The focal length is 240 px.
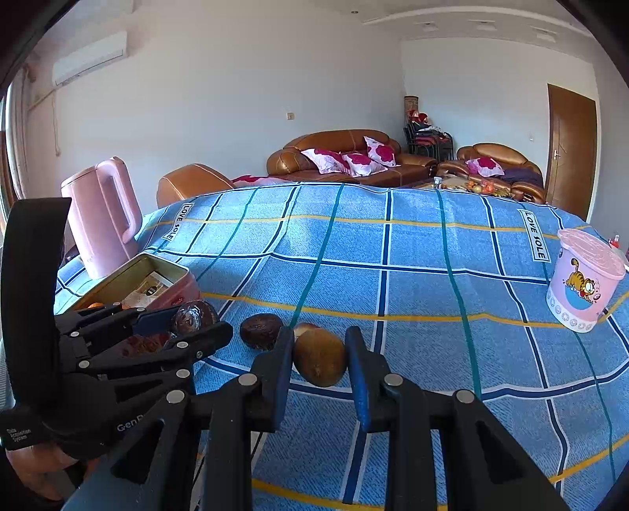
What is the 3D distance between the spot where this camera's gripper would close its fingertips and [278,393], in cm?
5.7

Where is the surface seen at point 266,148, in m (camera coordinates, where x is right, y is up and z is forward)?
(-0.548, 1.322, 2.330)

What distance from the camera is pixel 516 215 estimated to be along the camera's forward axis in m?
0.261

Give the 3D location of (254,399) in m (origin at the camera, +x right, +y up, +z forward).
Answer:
(-0.021, -0.043, 0.070)

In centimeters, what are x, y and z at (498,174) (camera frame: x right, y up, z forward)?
(226.1, 120.5, 220.5)

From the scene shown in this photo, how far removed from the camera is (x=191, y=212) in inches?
16.39

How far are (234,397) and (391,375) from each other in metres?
0.054

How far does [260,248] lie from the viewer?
1.071 ft

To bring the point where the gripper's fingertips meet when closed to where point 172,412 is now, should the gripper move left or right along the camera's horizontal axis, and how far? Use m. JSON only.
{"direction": "left", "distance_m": 0.045}

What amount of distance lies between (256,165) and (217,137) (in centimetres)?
53.1

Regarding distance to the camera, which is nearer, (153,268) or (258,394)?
(258,394)

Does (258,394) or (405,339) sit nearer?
(258,394)

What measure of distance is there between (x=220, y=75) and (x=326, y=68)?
54.81 inches

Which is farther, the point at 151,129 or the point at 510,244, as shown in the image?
the point at 151,129

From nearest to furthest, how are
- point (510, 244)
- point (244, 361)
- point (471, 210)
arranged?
point (244, 361), point (510, 244), point (471, 210)

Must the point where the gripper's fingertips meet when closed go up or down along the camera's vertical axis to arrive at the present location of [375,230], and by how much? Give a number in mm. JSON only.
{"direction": "up", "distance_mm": 90}

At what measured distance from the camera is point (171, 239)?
1.285 ft

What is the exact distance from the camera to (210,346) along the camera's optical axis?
138 millimetres

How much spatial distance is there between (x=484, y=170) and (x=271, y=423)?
3320 millimetres

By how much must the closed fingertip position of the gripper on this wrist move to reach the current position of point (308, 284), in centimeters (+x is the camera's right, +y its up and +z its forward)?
(-1.1, 2.2, 12.7)

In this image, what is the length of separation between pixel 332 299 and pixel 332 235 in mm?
110

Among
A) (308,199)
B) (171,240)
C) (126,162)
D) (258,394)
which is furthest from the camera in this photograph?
(126,162)

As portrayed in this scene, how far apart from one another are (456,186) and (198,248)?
1888 millimetres

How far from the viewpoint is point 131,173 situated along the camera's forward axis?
1.559 meters

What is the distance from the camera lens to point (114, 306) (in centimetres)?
13.8

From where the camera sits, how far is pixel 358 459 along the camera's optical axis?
10.9cm

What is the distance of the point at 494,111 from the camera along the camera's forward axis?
230.5 cm
